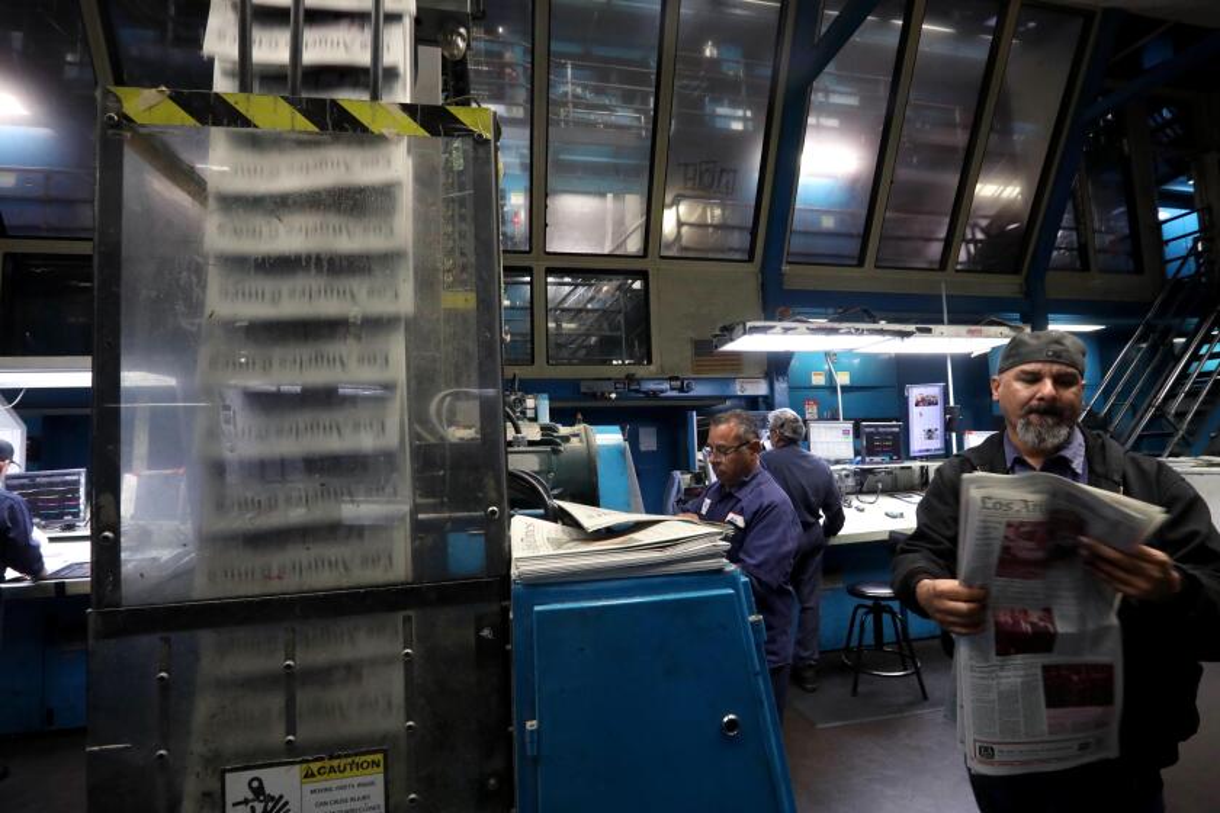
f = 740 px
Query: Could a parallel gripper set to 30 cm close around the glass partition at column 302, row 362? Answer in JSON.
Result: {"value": false}
